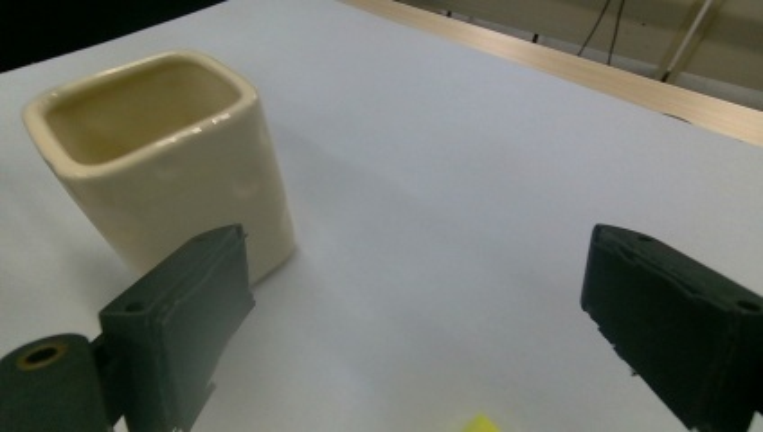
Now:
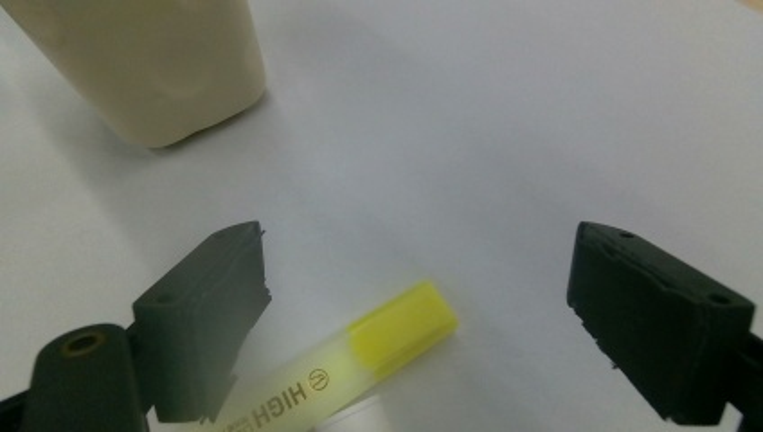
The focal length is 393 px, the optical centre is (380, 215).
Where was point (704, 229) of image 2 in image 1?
hidden
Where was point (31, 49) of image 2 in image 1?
[74, 233]
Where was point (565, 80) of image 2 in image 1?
[549, 198]
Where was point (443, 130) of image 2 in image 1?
[457, 258]
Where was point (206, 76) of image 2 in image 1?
[248, 245]
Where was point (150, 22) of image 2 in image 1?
[210, 214]
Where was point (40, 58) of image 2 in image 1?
[82, 240]
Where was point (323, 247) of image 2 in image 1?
[371, 390]
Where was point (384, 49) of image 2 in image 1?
[389, 192]
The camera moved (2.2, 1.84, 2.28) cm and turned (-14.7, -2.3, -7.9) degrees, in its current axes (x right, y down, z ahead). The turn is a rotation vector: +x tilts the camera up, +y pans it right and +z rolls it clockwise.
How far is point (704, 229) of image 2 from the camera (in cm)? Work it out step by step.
In image 1: hidden, so can't triangulate
Depth ≈ 18.9 cm
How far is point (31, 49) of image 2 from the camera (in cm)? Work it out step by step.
In image 1: (74, 233)
Lens distortion: small
Corrected for the turn = (74, 233) rotated by (14.7, 2.3, 7.9) degrees = (96, 90)
Shift in x = 96 - 31 = 65 px
Pixels from centre = 96 - 380 = -284 px
Depth = (focal length × move right - pixels from centre × move ahead) / shift = (393 × 2.2 - (-284) × 2.28) / 65 = (864.6 - (-647.52)) / 65 = 1512.12 / 65 = 23.3 cm
